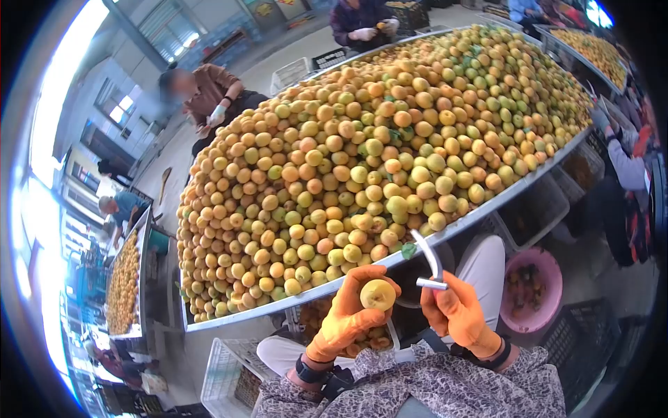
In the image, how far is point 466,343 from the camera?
7.32 inches

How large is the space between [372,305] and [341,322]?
0.047 metres

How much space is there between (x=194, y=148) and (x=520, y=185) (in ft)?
5.404

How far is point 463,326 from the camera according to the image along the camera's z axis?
0.614 feet

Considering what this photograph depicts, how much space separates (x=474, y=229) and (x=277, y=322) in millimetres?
1002

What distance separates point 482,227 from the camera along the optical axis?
757 mm

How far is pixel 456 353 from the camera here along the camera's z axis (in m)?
0.263

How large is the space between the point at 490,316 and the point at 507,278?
0.475 meters

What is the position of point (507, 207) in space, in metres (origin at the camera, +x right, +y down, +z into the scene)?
(0.634, -0.004, 0.638)

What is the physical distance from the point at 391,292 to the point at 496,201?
0.383 m

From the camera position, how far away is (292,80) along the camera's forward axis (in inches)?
66.28

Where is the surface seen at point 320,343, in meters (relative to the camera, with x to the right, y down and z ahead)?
(-0.031, 0.192, 0.260)

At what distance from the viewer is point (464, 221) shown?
44.2 cm

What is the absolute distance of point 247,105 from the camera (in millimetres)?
1209

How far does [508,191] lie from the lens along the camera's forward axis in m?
0.419

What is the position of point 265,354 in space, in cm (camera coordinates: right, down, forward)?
(-21.4, 40.8, 46.5)

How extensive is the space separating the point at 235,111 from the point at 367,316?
146.9cm

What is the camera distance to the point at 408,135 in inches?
20.52
